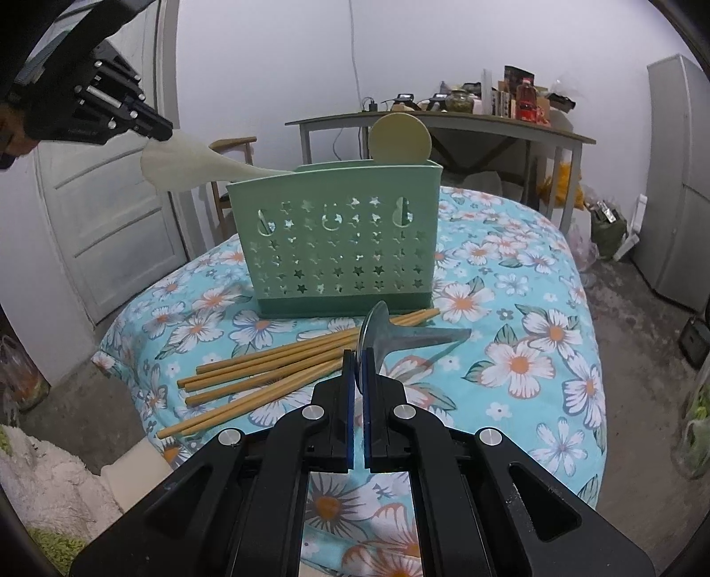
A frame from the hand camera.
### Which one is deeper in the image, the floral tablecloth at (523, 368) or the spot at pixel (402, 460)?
It would be the floral tablecloth at (523, 368).

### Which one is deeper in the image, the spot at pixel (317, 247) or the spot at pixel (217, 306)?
It would be the spot at pixel (217, 306).

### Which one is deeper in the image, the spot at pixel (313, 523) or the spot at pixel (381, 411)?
It would be the spot at pixel (313, 523).

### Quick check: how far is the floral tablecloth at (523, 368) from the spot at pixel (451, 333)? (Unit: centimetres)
It's about 7 cm.

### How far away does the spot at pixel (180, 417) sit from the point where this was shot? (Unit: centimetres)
That's 17 cm.

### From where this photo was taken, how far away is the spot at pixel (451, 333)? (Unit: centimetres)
I'd say 21 cm.

